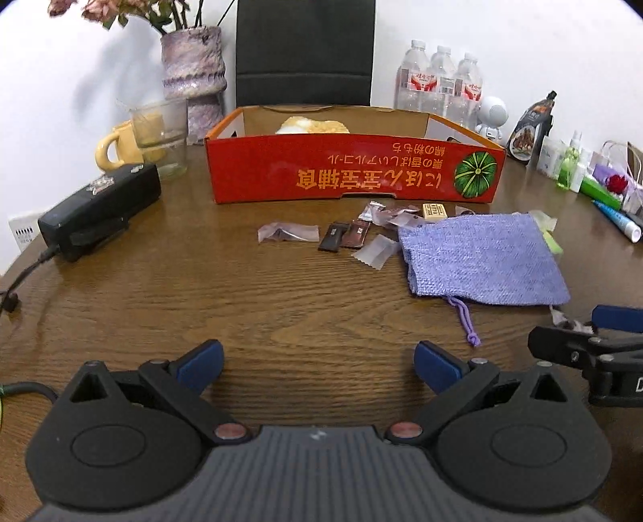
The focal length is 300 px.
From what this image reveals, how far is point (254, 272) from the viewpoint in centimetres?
21.4

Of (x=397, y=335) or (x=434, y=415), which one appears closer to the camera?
(x=434, y=415)

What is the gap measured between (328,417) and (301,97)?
1.773 ft

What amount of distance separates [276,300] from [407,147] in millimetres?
201

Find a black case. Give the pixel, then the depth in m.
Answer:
(101,209), 0.234 m

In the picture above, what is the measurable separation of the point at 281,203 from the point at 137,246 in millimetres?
149

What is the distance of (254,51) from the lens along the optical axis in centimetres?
43.3

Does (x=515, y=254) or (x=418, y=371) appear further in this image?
(x=515, y=254)

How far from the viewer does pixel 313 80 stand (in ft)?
1.573

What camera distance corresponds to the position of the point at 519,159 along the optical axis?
1.756ft

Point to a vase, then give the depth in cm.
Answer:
(195, 80), 44.9 cm

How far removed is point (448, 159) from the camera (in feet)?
0.933

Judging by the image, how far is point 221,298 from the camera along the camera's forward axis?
0.192m

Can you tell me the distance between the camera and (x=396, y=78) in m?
0.575

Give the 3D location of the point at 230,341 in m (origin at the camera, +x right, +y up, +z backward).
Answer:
(-0.052, -0.041, -0.165)

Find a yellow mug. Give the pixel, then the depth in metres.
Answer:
(128, 143), 0.395 metres

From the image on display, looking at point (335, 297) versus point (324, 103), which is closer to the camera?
point (335, 297)

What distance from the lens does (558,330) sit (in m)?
0.120

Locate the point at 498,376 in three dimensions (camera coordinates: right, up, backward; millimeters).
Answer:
(58, -34, -81)

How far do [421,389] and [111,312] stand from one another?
208mm
